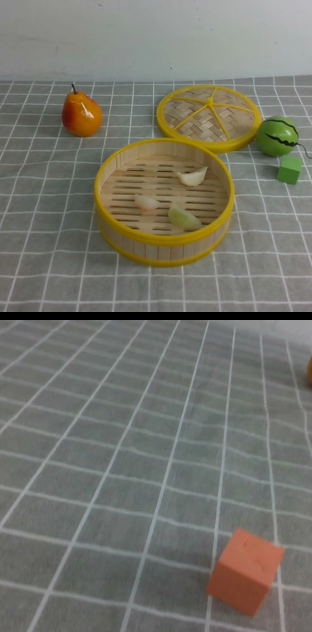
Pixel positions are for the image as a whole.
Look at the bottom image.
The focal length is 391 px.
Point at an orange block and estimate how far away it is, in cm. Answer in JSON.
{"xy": [246, 571], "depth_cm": 24.1}
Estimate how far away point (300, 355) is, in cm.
71.3
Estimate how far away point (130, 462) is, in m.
0.355
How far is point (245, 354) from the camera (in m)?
0.651
